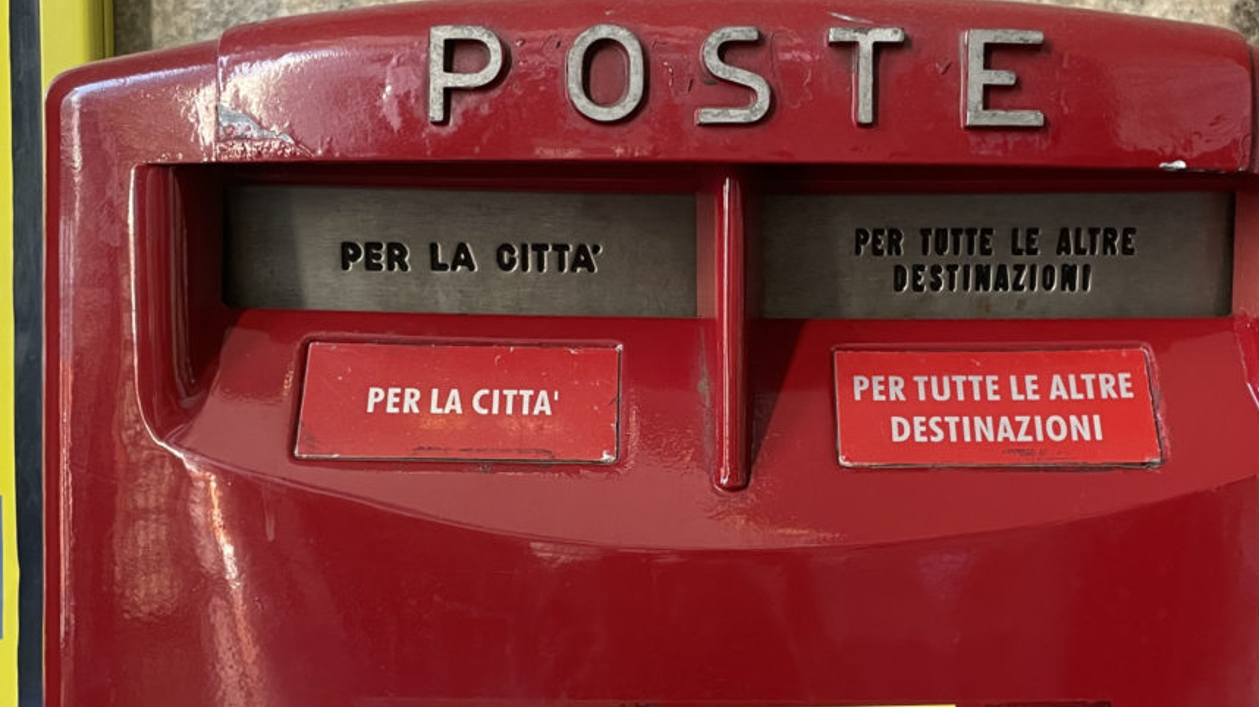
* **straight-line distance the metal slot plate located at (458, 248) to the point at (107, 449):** 0.148 m
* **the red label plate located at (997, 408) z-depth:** 0.663 m
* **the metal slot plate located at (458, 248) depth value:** 0.682 m
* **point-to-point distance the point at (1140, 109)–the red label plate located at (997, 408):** 0.119 m
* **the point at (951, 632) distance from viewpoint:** 0.647 m
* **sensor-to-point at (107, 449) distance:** 0.651 m
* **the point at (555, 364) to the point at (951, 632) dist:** 0.175 m
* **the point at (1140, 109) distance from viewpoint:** 0.650 m
